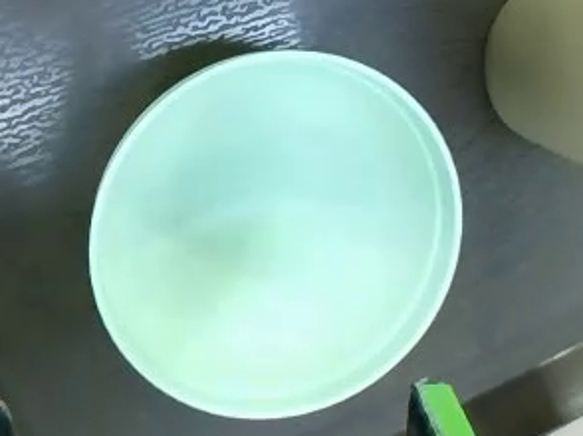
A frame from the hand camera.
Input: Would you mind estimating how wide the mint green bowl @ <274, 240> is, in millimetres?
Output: 112 millimetres.
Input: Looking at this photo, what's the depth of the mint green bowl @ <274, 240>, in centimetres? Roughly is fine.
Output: 22 centimetres.
